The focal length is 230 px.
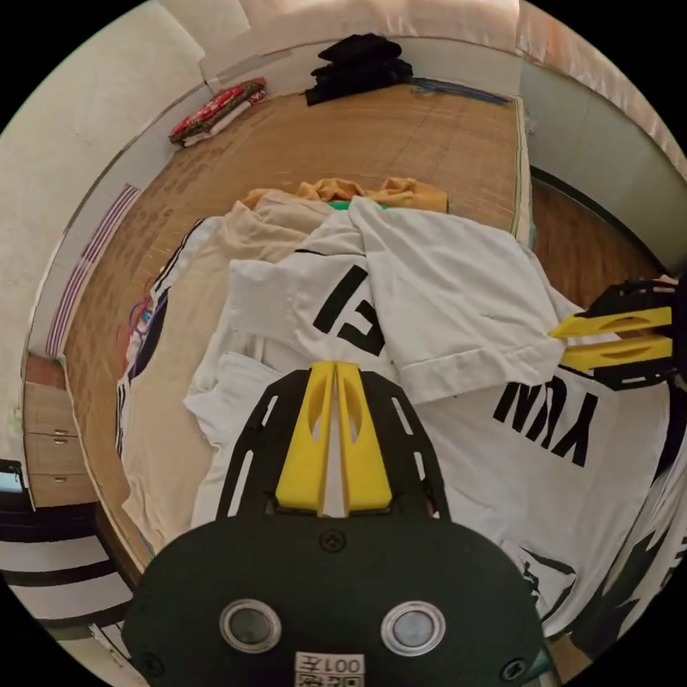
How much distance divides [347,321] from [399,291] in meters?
0.057

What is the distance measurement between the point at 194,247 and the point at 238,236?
0.125 meters

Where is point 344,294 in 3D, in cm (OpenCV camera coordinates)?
(0.1, -4.9, 22.4)

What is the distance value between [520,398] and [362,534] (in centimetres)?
21.2

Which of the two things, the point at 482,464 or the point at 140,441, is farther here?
the point at 140,441

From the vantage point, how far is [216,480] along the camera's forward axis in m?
0.209

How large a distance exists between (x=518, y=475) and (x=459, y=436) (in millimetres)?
87

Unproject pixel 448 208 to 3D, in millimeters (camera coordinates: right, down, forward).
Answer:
(160, -210, 297)

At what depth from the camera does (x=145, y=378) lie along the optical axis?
29.4cm

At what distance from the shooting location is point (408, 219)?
218 mm

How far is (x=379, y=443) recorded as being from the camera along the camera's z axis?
7.5 cm

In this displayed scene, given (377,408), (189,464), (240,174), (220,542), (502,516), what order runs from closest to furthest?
(220,542)
(377,408)
(502,516)
(189,464)
(240,174)

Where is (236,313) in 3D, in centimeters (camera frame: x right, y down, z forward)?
(-10.8, -3.1, 21.6)

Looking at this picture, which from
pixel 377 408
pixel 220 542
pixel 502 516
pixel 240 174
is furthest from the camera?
pixel 240 174

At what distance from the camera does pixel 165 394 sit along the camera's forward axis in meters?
0.274

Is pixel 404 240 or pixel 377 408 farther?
pixel 404 240

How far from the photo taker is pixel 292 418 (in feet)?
0.274

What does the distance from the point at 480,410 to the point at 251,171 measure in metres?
0.762

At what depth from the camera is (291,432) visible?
78 mm

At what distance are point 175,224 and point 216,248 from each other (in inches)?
19.56

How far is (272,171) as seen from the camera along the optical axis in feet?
1.606

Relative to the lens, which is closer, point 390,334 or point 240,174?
point 390,334

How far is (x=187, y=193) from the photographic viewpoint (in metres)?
0.622
